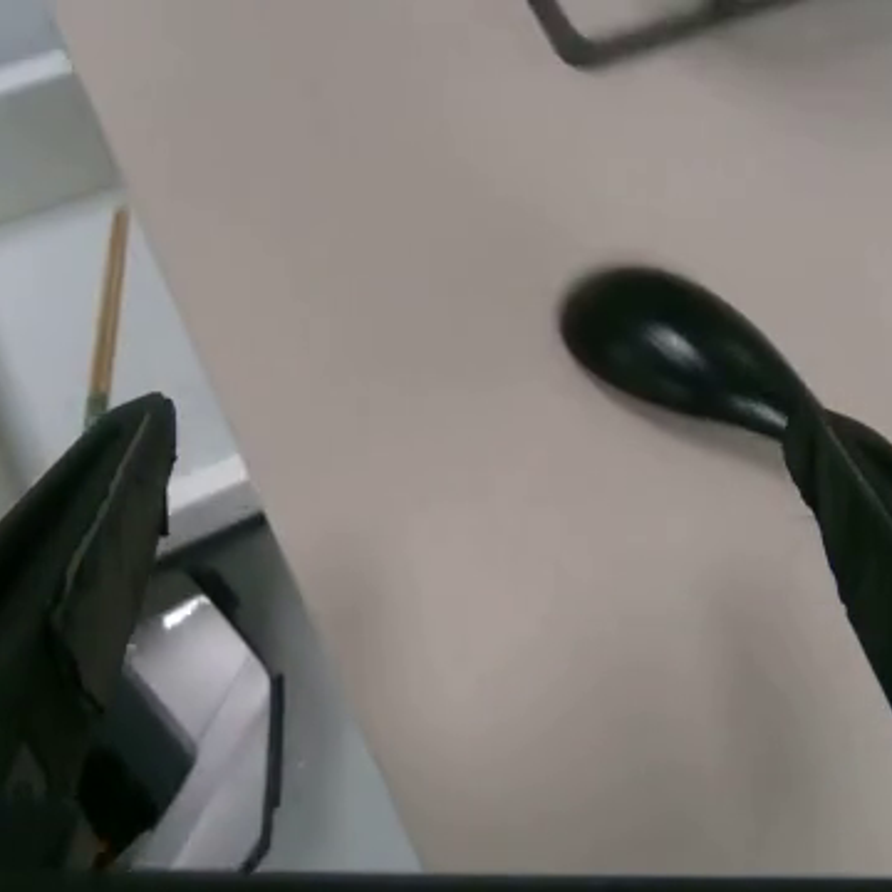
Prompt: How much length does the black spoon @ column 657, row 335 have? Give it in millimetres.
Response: about 76 millimetres

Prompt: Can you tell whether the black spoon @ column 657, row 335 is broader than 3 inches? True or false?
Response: false

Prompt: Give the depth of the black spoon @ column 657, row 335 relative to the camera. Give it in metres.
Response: about 0.241 metres

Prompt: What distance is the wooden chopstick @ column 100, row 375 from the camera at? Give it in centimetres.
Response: about 64.5 centimetres

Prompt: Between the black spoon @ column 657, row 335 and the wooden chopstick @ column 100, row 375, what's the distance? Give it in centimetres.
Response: about 52.1 centimetres

